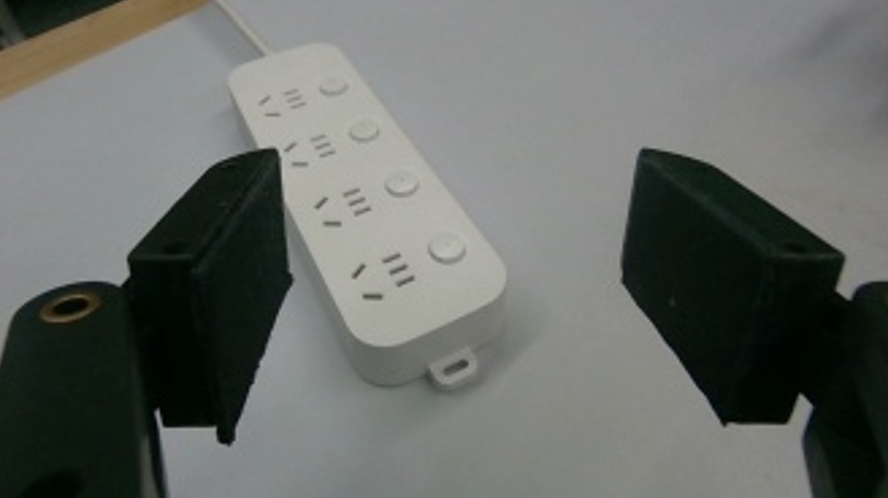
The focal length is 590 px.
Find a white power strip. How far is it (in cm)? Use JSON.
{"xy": [402, 255], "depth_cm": 24.5}
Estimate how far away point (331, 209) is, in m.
0.263
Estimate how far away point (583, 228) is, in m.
0.291
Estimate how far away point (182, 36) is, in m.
0.420
